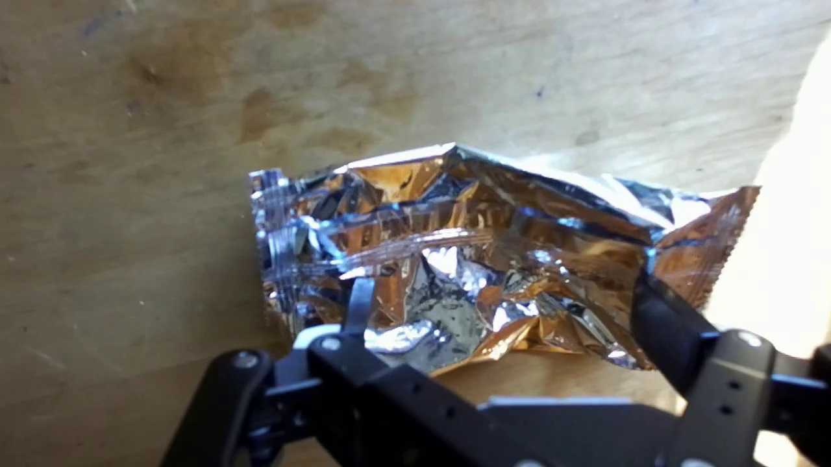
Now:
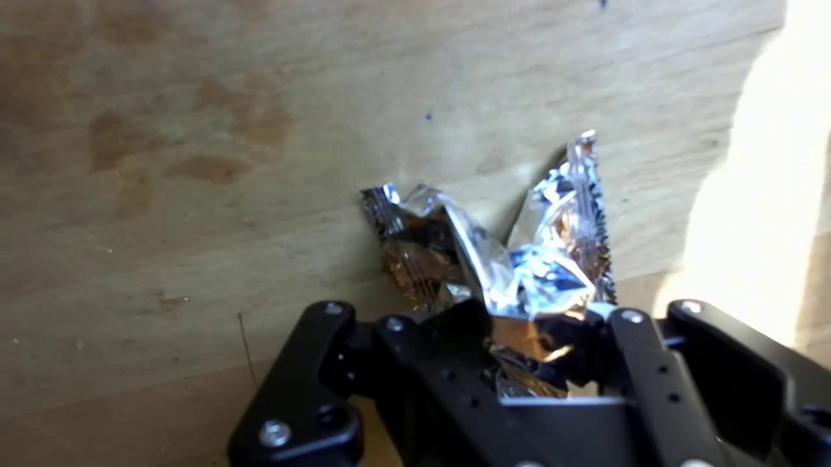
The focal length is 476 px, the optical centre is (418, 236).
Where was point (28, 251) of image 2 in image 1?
[168, 217]
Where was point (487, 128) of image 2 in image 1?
[587, 104]
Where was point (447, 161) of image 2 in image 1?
[550, 134]
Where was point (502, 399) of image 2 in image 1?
on the gripper
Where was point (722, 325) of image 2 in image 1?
moved
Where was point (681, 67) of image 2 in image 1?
[757, 51]
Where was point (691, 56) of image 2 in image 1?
[766, 41]
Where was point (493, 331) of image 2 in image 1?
moved
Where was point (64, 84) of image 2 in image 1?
[227, 63]
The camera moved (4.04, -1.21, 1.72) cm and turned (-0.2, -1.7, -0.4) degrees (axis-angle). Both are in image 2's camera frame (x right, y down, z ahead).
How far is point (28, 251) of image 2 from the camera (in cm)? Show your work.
Same point in image 1: (168, 217)
Lens distortion: small
Without the rotation = (168, 217) rotated by (0.2, 1.7, 0.4) degrees = (186, 214)
Shift in x = 186 − 28 = 158 px
Pixels from centre = 186 − 418 = -232 px
Depth = (focal length × move right − pixels from centre × move ahead) ÷ shift = (476 × 4.04 − (-232) × 1.72) ÷ 158 = (1923.04 − (-399.04)) ÷ 158 = 2322.08 ÷ 158 = 14.7 cm
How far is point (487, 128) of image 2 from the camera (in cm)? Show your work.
Same point in image 1: (587, 104)
Lens distortion: small
Without the rotation = (587, 104) rotated by (0.2, 1.7, 0.4) degrees = (604, 102)
Shift in x = 604 − 487 = 117 px
Pixels from centre = 604 − 418 = 186 px
Depth = (focal length × move right − pixels from centre × move ahead) ÷ shift = (476 × 4.04 − 186 × 1.72) ÷ 117 = (1923.04 − 319.92) ÷ 117 = 1603.12 ÷ 117 = 13.7 cm
